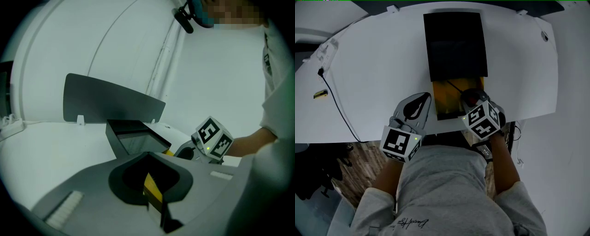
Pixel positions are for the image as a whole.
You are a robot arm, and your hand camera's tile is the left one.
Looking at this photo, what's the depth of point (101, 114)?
14.2 in
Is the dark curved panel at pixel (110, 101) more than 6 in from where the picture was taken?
yes
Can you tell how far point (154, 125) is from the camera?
28.6 in
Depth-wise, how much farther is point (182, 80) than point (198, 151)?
25.5 in
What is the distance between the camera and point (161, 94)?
31.3 in
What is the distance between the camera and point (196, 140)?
6.6 in
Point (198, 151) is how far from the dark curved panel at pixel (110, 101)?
17.8 in
